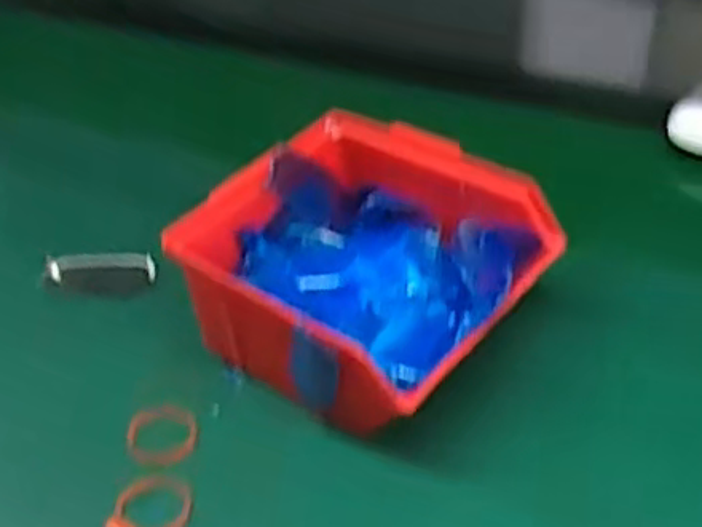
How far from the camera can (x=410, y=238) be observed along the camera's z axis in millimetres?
447

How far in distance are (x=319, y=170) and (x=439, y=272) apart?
8.2cm

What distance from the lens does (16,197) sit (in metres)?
0.666

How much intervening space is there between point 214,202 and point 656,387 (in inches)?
8.46

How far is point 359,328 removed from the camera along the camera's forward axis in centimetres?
42.8

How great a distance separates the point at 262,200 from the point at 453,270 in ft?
0.310

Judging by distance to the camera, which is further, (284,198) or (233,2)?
(233,2)

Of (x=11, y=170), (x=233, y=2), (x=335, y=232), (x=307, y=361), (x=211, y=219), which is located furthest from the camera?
(x=233, y=2)

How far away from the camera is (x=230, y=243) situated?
0.431 m

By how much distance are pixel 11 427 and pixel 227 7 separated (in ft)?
3.216

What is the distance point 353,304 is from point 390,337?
0.024m

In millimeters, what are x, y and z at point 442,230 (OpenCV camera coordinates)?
(42, -15, 443)

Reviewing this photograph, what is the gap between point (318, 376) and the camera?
384 millimetres

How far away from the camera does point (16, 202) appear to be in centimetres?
66.8

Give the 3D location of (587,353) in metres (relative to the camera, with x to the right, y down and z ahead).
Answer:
(0.109, 0.041, 0.444)

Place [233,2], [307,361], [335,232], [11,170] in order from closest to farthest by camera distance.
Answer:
[307,361]
[335,232]
[11,170]
[233,2]

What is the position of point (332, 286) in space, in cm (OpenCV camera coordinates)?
(-0.8, 1.1, 44.2)

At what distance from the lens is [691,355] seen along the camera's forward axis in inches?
17.45

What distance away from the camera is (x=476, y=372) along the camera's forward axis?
17.27 inches

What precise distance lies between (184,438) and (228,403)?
27mm

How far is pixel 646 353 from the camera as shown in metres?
0.444

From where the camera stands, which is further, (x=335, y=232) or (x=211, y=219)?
(x=335, y=232)

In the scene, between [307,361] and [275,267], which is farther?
[275,267]
